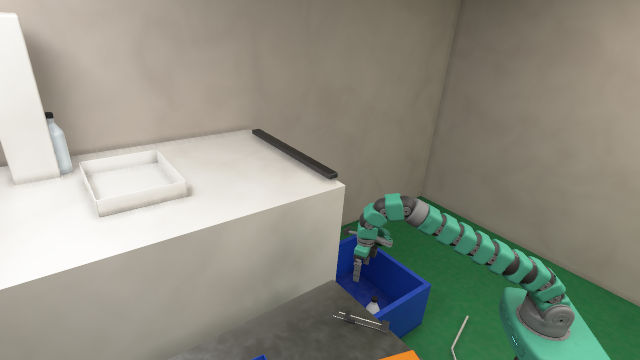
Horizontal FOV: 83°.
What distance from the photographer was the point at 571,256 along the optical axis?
3239mm

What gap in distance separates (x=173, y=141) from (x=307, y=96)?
3.495 ft

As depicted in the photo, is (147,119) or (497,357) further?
(497,357)

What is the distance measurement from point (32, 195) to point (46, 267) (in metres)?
0.588

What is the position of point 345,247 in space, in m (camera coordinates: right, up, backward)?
(0.200, -0.529, -2.841)

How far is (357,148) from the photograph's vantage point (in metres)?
3.412

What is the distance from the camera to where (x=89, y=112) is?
1970mm

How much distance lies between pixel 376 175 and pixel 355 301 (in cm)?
227.0

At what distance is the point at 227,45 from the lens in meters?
2.293

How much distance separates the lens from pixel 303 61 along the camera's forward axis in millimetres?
2683

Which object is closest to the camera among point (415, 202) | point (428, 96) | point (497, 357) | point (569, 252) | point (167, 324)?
point (415, 202)

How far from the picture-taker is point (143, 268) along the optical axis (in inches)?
53.45

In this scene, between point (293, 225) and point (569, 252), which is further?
point (569, 252)

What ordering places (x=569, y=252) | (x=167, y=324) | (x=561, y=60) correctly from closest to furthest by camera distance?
(x=167, y=324), (x=561, y=60), (x=569, y=252)

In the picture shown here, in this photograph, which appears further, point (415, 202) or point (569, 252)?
point (569, 252)

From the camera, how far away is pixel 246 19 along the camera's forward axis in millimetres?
2304

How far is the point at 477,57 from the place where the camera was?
3517 mm

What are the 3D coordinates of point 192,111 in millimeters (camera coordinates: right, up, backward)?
(-814, 437, -2315)

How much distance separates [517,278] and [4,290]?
1.651 m

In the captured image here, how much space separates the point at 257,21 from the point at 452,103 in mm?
2347

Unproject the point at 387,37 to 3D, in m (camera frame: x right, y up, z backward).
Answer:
(0.579, 1.222, -3.110)

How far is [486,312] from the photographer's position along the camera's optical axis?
9.028ft

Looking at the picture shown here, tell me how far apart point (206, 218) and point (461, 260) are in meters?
2.591
